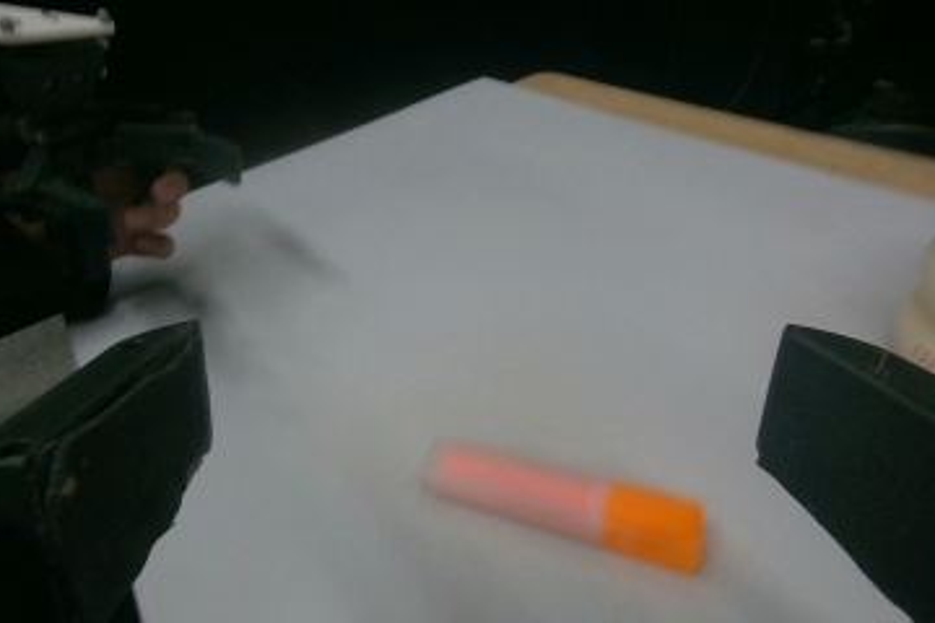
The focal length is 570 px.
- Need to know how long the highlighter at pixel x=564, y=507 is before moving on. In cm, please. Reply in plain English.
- Lengthwise, the highlighter at pixel x=564, y=507 comes in at around 11 cm.
